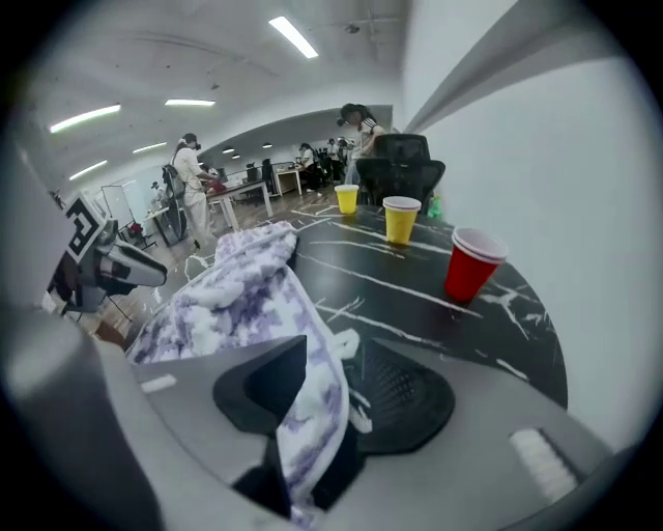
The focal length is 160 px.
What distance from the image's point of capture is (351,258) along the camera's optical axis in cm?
28.5

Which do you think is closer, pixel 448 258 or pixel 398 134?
pixel 448 258

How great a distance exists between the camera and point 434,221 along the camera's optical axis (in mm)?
415

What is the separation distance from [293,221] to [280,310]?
356 millimetres

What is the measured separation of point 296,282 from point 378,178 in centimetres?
92.1

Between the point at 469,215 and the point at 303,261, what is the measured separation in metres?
1.112

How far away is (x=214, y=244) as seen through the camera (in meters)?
0.397

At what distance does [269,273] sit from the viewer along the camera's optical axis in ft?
0.746

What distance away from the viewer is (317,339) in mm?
153

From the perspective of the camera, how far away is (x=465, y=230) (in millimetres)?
173

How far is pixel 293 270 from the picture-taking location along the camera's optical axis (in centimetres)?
26.8

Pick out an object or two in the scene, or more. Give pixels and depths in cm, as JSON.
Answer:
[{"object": "towel", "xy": [312, 395], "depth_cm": 11.0}]

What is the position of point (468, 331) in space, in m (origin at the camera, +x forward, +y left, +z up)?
(0.144, -0.161, -0.087)

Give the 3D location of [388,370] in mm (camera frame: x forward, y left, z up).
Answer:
(79, -32, -67)

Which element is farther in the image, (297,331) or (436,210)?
(436,210)

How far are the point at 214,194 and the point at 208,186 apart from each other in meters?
0.204

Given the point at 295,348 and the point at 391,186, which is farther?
the point at 391,186

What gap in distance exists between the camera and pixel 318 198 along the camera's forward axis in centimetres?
381.1
